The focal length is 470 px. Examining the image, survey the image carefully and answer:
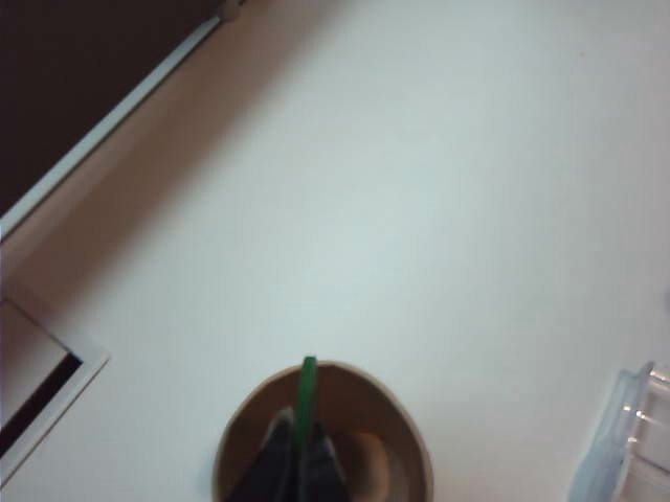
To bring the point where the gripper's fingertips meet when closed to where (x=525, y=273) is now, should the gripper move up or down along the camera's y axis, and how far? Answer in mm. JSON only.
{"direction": "up", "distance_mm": 25}

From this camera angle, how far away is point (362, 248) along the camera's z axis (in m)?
0.311

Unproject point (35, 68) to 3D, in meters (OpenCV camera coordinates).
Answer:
(-0.209, -0.125, 0.323)

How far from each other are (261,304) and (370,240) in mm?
82

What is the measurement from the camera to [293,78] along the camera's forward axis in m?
0.403

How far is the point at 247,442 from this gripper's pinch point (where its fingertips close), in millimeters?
101

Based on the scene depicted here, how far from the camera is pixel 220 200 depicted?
0.352 metres

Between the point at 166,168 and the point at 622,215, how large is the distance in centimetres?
32.4

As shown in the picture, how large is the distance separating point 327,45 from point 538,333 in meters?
0.299

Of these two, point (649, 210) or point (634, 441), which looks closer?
point (634, 441)

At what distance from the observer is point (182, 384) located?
28.6cm

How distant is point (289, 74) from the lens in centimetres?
40.7

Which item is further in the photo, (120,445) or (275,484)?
(120,445)

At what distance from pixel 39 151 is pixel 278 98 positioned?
183 mm

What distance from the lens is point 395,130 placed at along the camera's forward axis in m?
0.357

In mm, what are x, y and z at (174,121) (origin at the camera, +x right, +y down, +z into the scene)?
(-143, -110, 402)

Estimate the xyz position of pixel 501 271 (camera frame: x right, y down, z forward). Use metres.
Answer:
(0.095, 0.012, 0.287)

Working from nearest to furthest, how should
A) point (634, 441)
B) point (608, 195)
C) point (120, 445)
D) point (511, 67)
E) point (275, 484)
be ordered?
point (275, 484), point (634, 441), point (120, 445), point (608, 195), point (511, 67)

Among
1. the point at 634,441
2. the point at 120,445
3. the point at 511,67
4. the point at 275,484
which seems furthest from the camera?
the point at 511,67

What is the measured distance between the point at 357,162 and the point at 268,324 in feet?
0.443

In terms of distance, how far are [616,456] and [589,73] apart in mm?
264

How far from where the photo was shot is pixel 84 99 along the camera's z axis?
362 millimetres

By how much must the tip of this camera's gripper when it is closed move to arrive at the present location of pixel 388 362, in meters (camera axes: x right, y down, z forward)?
(0.035, 0.025, 0.176)

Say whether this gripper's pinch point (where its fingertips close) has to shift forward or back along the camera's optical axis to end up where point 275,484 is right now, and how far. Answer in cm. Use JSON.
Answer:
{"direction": "back", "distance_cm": 1.7}

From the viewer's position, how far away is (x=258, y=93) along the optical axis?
0.402m

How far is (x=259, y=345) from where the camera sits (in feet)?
0.950

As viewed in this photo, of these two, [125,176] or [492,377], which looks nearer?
[492,377]
